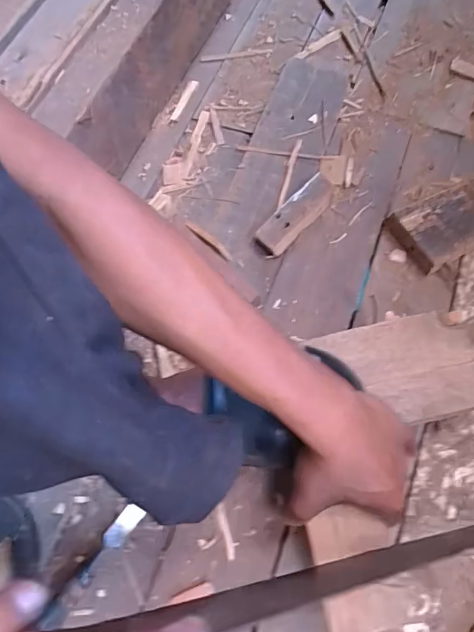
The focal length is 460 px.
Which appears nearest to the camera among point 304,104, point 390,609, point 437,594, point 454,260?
point 390,609

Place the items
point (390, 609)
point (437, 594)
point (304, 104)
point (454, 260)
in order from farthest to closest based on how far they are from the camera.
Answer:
point (304, 104) > point (454, 260) > point (437, 594) > point (390, 609)

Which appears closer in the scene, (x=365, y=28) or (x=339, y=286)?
(x=339, y=286)

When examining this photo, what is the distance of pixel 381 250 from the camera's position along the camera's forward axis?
0.57m

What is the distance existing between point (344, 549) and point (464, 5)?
0.81m

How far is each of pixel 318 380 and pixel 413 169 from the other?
1.354 feet

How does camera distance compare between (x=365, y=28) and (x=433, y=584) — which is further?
(x=365, y=28)

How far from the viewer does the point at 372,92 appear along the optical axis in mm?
654

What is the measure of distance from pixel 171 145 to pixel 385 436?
0.50 meters

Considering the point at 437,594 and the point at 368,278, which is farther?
the point at 368,278

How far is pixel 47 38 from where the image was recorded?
56.9cm

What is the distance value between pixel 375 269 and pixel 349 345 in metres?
0.14

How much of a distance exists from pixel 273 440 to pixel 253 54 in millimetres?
604

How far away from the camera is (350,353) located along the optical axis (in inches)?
18.58

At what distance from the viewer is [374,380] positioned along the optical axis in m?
0.46

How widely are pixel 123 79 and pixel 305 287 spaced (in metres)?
0.35

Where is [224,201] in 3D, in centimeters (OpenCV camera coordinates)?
(-1.6, -15.7, 61.6)

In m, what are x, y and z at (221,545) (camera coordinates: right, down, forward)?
(-0.014, 0.228, 0.471)

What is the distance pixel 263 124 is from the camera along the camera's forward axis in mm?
650

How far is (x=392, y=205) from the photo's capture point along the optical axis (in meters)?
0.59

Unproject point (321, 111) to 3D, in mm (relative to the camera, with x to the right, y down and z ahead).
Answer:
(123, -297, 642)

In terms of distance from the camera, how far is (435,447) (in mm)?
484

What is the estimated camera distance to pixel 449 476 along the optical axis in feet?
1.55
